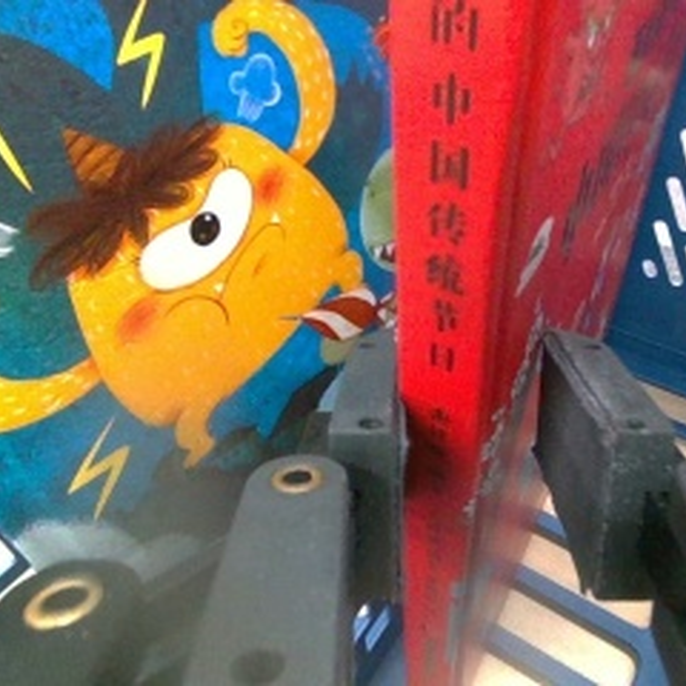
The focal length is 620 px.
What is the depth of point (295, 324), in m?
0.189
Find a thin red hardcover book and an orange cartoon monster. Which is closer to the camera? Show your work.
Thin red hardcover book: pixel (464, 287), depth ≈ 7.0 cm
Orange cartoon monster: pixel (141, 272), depth ≈ 14.5 cm
Comparison: 7.0 < 14.5
Answer: thin red hardcover book
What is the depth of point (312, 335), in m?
0.196
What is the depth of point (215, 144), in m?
0.148
